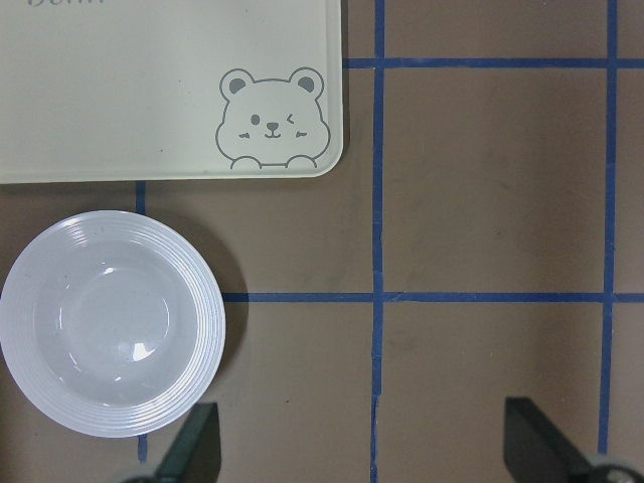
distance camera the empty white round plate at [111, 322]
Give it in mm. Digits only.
481
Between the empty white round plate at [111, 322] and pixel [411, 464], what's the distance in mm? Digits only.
347
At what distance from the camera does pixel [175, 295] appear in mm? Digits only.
474
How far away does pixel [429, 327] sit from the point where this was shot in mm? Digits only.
484
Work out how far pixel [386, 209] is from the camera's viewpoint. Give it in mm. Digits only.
479
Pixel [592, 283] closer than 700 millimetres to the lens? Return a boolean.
true
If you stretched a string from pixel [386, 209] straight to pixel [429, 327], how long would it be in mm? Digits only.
130
